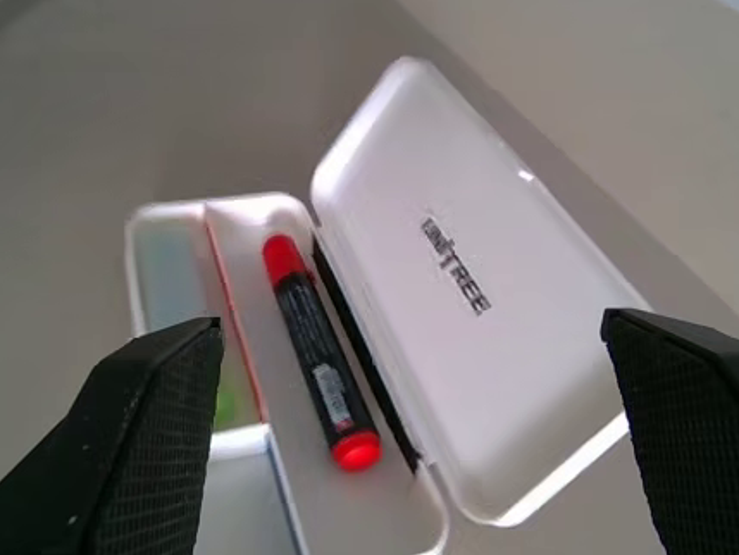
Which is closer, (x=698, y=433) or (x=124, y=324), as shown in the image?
(x=698, y=433)

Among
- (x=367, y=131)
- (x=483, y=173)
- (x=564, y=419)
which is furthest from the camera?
(x=367, y=131)

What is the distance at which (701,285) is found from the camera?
0.383 m

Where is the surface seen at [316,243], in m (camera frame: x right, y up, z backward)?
(-0.026, 0.016, -0.334)

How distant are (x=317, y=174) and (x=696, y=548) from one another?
0.282 meters

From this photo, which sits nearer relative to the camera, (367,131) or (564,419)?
(564,419)

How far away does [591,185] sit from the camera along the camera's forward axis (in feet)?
1.462

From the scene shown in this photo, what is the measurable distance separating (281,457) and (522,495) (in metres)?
0.097

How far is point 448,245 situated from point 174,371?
0.192 m

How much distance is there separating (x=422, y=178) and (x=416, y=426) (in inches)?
4.06

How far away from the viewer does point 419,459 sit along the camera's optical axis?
248mm

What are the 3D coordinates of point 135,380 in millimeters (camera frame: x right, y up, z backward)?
(-26, -11, -75)

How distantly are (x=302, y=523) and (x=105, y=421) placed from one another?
0.190m

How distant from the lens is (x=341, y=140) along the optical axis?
1.083ft

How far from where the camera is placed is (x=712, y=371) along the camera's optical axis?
0.247 feet

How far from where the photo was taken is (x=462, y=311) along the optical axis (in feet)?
0.826

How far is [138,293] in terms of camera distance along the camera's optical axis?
0.954 ft

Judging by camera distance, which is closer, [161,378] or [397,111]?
[161,378]

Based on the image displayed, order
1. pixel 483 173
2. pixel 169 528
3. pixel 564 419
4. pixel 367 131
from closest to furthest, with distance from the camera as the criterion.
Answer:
pixel 169 528
pixel 564 419
pixel 483 173
pixel 367 131

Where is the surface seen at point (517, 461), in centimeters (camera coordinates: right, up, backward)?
(4.8, -5.9, -21.7)

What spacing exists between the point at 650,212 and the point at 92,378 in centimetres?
41.5

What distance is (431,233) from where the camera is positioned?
273 millimetres

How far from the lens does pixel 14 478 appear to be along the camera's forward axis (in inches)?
2.47
